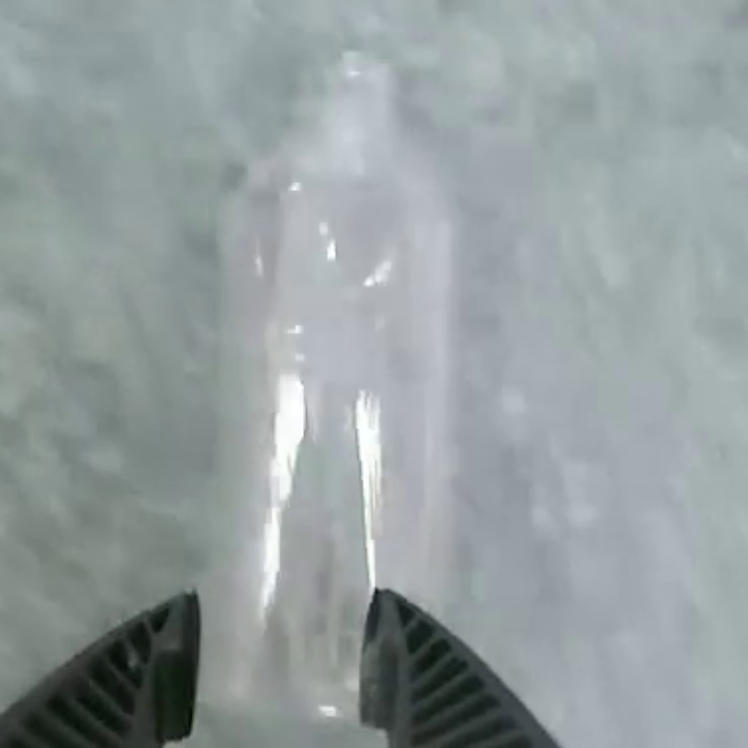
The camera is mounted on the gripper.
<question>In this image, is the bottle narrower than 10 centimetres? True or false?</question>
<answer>true</answer>
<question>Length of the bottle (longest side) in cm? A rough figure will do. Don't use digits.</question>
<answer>fourteen centimetres</answer>
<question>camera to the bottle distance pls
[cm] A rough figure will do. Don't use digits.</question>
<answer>eighteen centimetres</answer>
